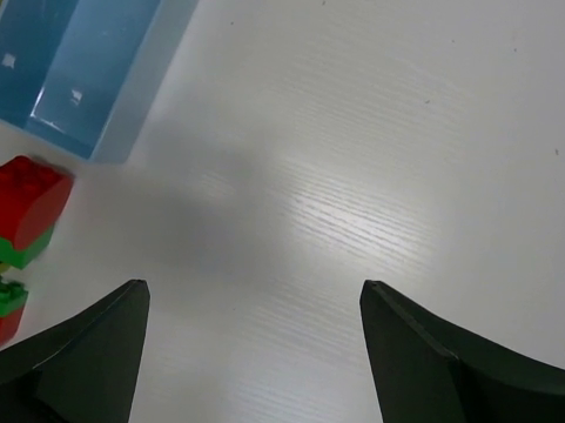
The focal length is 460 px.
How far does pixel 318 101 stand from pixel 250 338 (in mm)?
172

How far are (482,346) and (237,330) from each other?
0.252 meters

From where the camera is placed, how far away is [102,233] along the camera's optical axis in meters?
0.311

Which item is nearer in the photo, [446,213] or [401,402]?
[401,402]

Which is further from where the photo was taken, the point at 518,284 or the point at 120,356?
the point at 518,284

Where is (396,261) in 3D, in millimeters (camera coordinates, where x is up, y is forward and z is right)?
(-35, 329, 80)

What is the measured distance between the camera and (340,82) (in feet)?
1.035

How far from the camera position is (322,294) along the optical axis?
12.88 inches

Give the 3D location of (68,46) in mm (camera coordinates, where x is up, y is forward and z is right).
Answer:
(108, 296, -140)

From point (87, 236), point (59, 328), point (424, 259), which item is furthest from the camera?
point (424, 259)

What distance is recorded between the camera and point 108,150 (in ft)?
0.838

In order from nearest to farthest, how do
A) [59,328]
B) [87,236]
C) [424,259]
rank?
[59,328], [87,236], [424,259]

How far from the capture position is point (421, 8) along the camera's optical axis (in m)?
0.315

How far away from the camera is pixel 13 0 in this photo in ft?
0.762

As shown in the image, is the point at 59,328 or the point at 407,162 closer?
the point at 59,328

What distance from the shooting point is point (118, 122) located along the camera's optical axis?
0.251 m

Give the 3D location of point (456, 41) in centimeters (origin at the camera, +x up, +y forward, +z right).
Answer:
(11.5, 31.9, 11.7)

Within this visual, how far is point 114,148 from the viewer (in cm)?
26.8

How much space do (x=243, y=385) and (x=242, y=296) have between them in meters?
0.066

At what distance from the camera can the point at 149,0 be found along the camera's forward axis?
29.9 cm

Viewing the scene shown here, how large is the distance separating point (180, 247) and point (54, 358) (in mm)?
237

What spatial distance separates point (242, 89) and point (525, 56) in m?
0.195

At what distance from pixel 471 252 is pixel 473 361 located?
0.891 feet
